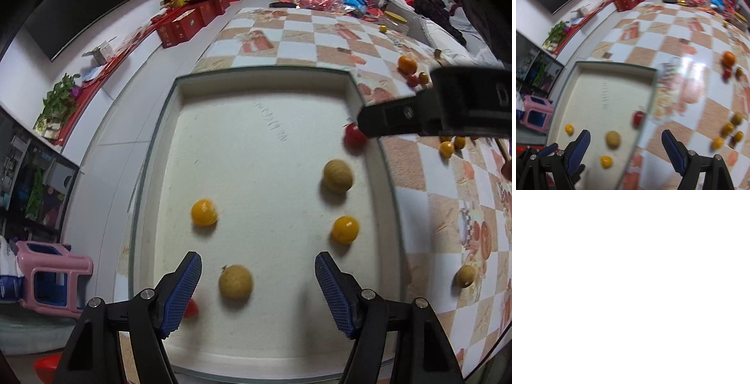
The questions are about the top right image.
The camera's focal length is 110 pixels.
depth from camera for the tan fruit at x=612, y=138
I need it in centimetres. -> 15.5 centimetres
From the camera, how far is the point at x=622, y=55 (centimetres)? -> 25.0 centimetres
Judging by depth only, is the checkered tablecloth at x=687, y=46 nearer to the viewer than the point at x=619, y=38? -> Yes
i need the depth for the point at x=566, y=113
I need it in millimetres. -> 228 millimetres
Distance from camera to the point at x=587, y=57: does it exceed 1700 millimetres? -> No
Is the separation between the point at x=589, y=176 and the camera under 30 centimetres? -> Yes
